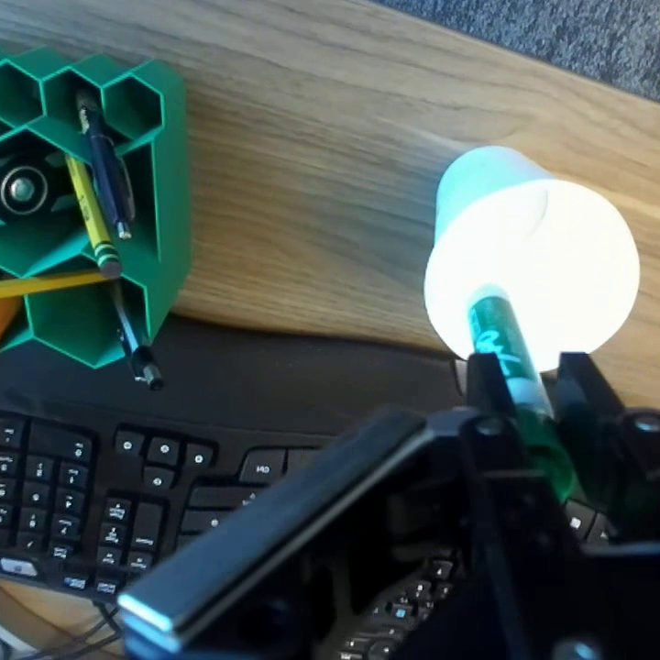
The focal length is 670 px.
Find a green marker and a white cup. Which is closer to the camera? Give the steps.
Green marker: pixel (501, 333), depth ≈ 18.7 cm
White cup: pixel (533, 239), depth ≈ 26.5 cm
Compare the depths: 18.7 < 26.5
Closer to the camera: green marker
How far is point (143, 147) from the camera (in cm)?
29.2
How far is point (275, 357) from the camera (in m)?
0.391
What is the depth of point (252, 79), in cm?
33.1
